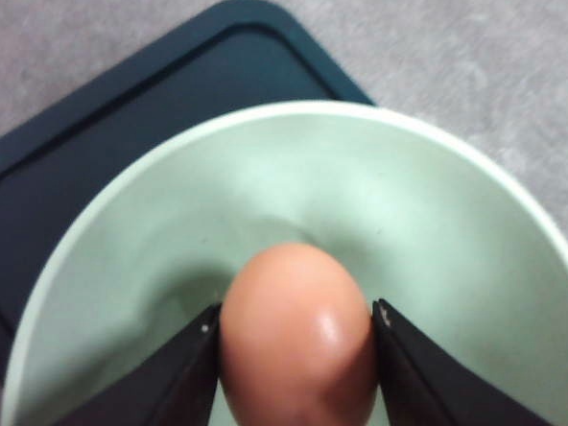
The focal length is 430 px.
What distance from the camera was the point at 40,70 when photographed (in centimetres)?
18.3

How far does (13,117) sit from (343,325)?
15.5cm

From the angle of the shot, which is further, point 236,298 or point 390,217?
point 390,217

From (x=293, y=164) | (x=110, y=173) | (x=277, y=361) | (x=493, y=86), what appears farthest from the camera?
(x=493, y=86)

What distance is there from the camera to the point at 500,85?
19.0 cm

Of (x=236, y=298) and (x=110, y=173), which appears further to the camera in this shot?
(x=110, y=173)

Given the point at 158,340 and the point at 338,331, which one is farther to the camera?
the point at 158,340

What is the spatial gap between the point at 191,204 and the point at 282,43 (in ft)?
0.31

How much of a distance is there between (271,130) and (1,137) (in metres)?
0.11

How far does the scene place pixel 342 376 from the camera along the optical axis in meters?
0.10

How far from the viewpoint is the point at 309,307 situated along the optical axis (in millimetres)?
99

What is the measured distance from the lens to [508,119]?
186mm

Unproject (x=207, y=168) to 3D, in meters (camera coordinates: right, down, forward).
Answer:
(-0.021, -0.012, 0.120)

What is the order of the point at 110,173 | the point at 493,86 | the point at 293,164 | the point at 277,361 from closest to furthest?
the point at 277,361 → the point at 293,164 → the point at 110,173 → the point at 493,86

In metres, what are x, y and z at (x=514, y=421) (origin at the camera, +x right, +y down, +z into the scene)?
(0.038, 0.034, 0.070)

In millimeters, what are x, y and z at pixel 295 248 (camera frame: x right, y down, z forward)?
(3, 9, 113)

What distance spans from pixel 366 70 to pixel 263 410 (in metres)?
0.15

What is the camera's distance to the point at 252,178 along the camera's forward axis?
13.1cm

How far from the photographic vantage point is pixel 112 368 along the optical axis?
4.70 inches

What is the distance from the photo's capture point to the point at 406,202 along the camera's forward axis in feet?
0.43

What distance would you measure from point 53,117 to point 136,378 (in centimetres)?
12.2

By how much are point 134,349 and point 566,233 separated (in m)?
0.17

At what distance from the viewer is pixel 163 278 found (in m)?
0.13
